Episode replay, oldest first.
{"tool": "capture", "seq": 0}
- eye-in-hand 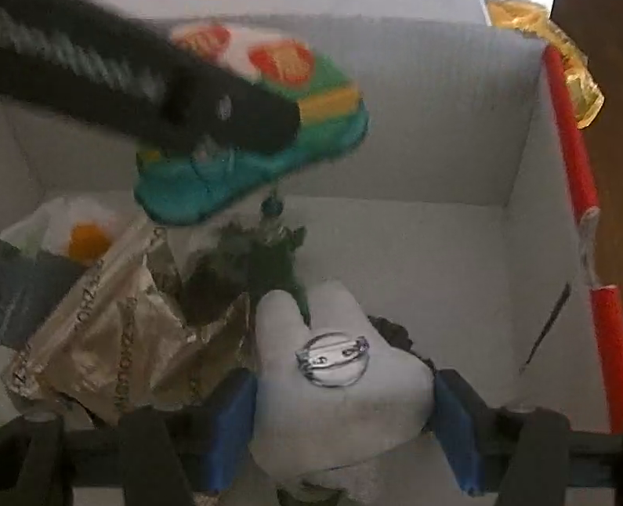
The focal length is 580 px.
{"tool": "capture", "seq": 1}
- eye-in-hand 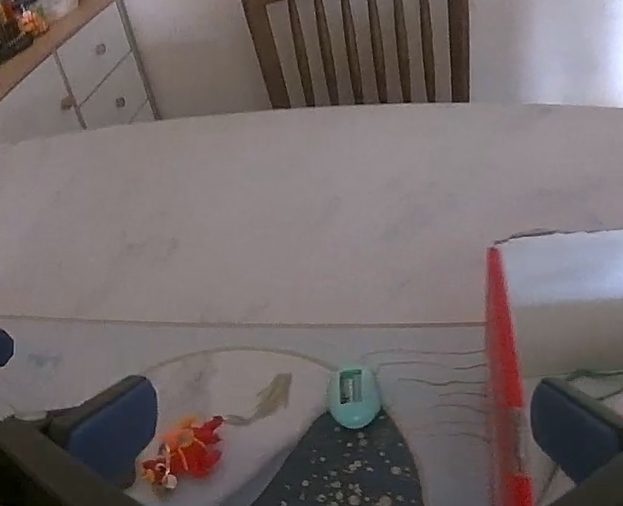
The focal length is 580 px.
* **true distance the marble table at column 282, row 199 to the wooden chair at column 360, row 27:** 30 inches
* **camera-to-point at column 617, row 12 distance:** 41 inches
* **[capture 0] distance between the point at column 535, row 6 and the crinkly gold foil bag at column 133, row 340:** 49 inches
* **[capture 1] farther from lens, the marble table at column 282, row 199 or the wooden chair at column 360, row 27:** The wooden chair
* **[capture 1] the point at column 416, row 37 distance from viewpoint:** 44 inches
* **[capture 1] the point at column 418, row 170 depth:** 19 inches
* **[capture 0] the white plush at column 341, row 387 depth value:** 5 inches
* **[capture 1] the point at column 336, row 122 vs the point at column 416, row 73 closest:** The point at column 336, row 122
